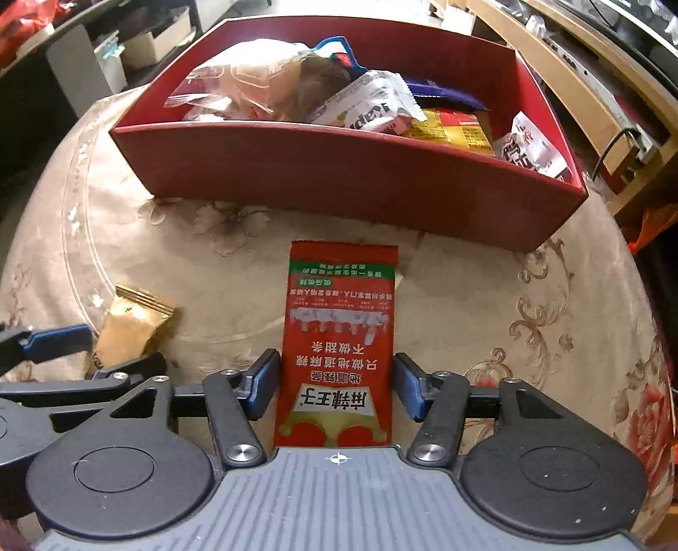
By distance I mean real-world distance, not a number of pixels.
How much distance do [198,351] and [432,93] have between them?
0.714ft

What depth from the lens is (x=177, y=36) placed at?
0.60 meters

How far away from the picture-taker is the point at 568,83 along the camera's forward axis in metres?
0.29

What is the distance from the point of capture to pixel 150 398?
7.7 cm

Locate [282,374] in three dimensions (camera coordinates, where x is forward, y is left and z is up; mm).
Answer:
(132, 25, -38)

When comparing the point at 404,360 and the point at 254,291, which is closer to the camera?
the point at 404,360

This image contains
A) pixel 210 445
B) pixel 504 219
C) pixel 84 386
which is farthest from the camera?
pixel 504 219

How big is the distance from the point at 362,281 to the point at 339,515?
0.11 metres

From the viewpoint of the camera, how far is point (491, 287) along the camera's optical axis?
17.3 centimetres

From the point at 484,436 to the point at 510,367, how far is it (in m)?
0.04

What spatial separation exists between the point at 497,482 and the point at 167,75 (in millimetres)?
271

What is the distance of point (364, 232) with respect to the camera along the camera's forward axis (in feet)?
0.61

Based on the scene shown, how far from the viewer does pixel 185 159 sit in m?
0.16

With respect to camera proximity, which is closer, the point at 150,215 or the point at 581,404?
the point at 581,404

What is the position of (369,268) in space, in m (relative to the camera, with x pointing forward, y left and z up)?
(0.147, -0.014, 0.008)

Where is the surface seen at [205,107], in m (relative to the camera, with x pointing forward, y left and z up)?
(0.176, 0.090, 0.121)

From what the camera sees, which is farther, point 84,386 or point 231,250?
point 231,250

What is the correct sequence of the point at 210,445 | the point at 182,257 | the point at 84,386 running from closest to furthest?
the point at 84,386 → the point at 210,445 → the point at 182,257

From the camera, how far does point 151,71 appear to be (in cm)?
54.7

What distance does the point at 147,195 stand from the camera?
19.9 cm

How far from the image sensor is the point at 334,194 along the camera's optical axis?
168 millimetres

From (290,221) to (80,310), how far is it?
0.16 m

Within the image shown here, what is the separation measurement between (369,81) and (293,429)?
0.20 meters
